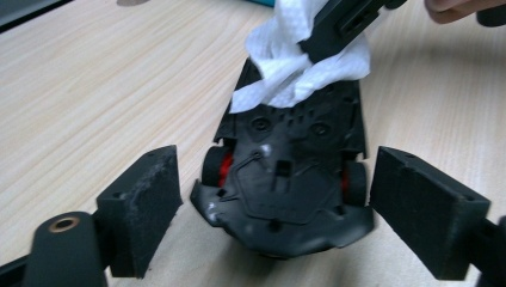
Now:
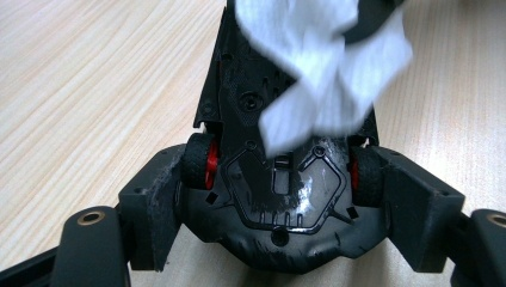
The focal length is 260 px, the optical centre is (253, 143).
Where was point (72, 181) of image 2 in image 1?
hidden
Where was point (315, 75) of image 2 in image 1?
moved
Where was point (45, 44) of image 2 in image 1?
[117, 55]
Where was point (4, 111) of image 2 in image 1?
[77, 109]
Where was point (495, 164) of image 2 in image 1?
out of view
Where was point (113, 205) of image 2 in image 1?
hidden
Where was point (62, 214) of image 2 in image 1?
hidden
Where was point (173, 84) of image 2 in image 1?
hidden
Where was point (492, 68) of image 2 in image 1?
out of view
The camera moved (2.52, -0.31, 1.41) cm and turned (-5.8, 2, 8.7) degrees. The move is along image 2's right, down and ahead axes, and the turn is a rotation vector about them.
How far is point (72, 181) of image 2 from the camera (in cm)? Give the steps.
Match in image 1: hidden, so can't triangulate
Estimated depth ~ 13.8 cm
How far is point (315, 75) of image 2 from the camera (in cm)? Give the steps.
Match in image 1: it moved, so can't triangulate
Estimated depth ~ 8.2 cm
